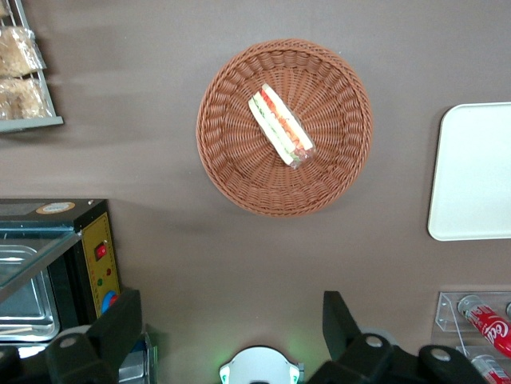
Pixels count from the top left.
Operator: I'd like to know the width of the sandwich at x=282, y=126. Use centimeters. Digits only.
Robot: 5.2
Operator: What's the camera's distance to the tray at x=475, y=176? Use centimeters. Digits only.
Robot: 59.0
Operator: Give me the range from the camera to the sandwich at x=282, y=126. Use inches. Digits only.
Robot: 18.6
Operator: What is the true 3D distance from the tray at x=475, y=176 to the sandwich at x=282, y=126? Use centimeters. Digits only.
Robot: 40.4
